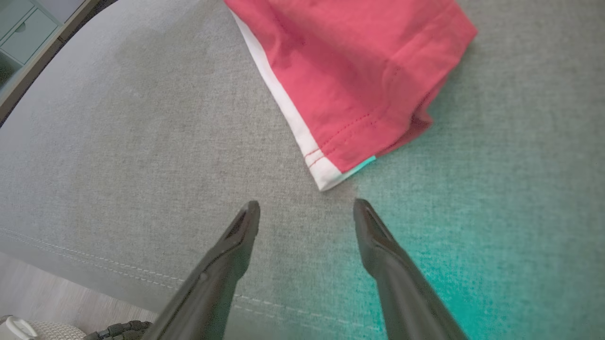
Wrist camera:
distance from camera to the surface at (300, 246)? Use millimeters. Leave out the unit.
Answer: 113
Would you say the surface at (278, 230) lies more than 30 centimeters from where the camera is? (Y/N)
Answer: N.
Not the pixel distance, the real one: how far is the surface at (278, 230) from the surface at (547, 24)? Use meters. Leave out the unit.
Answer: 0.160
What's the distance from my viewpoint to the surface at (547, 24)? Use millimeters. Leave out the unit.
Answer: 99
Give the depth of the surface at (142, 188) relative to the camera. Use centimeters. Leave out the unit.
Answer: 15.7
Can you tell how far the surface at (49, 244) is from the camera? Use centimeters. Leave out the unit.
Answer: 18.4
